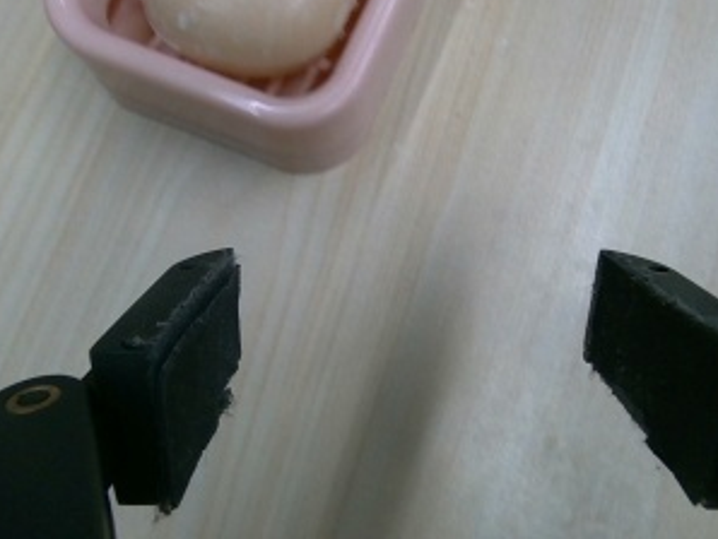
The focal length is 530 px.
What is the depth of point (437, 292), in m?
0.151
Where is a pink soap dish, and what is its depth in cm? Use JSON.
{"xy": [295, 121], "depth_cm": 12.4}
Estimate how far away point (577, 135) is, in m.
0.158
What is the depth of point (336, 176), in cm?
15.5
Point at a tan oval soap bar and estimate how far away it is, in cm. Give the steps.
Location: (249, 15)
Opposite edges: (150, 19), (345, 19)
Size in pixels = 345 − 150 = 195 px
Actual size ≈ 4.7 cm
Depth = focal length × actual size / size in pixels = 530 × 4.7 / 195 = 12.8 cm
